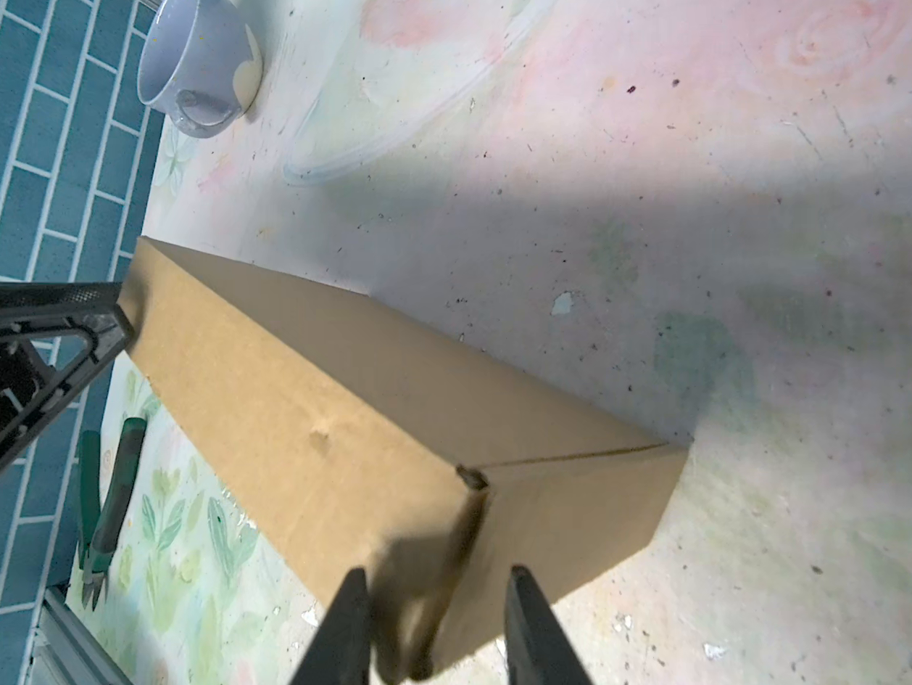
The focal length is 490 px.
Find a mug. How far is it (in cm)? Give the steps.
Location: (200, 60)
Opposite edges: (161, 111), (237, 10)
Span in the image = √((237 − 161)² + (111 − 10)²) = 126 px
True span ≈ 11.0 cm
Distance = focal length × true span / span in the image = 490 × 11.0 / 126 = 42.8 cm
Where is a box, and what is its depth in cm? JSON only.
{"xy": [403, 459], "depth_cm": 9.8}
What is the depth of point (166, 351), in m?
0.180
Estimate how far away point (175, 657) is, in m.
0.392
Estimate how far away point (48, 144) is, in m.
0.601
